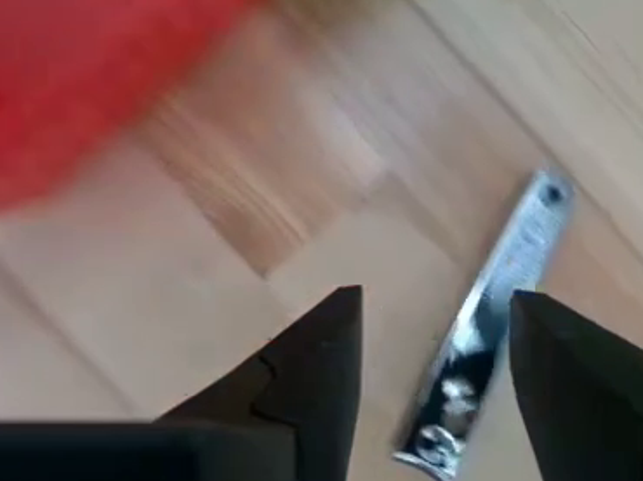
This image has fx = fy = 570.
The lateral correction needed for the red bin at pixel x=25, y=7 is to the left.
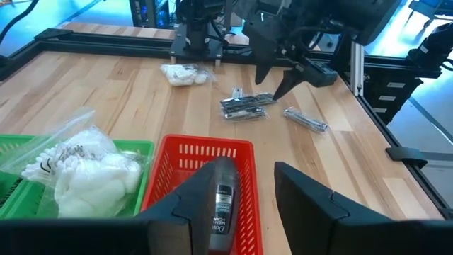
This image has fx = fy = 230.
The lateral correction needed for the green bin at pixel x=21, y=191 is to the left.
